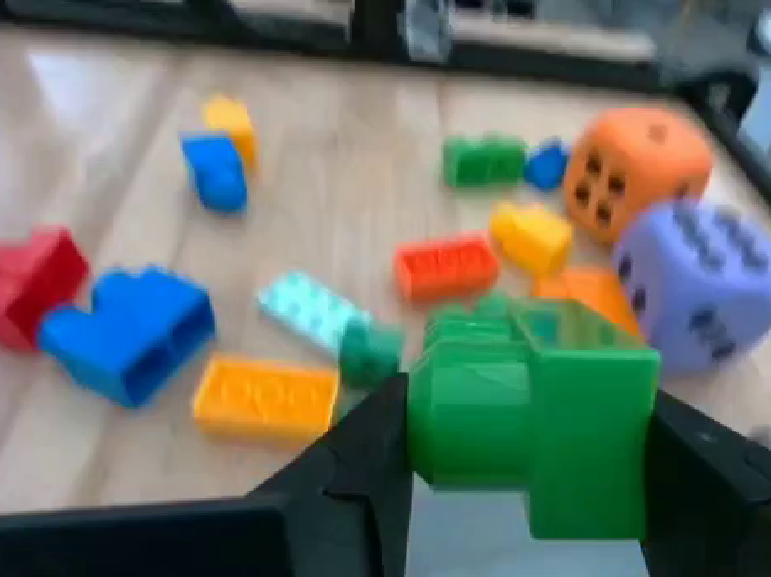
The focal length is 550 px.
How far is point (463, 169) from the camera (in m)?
0.43
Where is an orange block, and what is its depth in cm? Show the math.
Position in the image: (263, 401)
Opposite edges: (198, 391), (331, 411)
Apparent span = sqrt((331 - 198)^2 + (411 - 391)^2) = 134 px
True span ≈ 6.4 cm
Depth = focal length * true span / apparent span = 550 * 6.4 / 134 = 26.3 cm
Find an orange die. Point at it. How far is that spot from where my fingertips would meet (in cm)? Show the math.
Where the fingertips would meet: pixel (518, 398), depth ≈ 10.9 cm
Orange die: pixel (640, 162), depth ≈ 37.5 cm
Ahead = object depth - fingertip depth = 37.5 - 10.9 = 26.6 cm
Right of the fingertips ≈ 11.1 cm
Down from the fingertips ≈ -11.8 cm
Distance = sqrt(ahead^2 + right^2 + down^2) = sqrt(26.6^2 + 11.1^2 + (-11.8)^2) = 31.1 cm
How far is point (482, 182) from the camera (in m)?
0.45
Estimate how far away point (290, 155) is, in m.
0.44
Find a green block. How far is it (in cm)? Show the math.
Position in the image: (532, 394)
Opposite edges: (407, 407), (647, 427)
Apparent span = sqrt((647 - 407)^2 + (427 - 407)^2) = 241 px
True span ≈ 3.8 cm
Depth = focal length * true span / apparent span = 550 * 3.8 / 241 = 8.7 cm
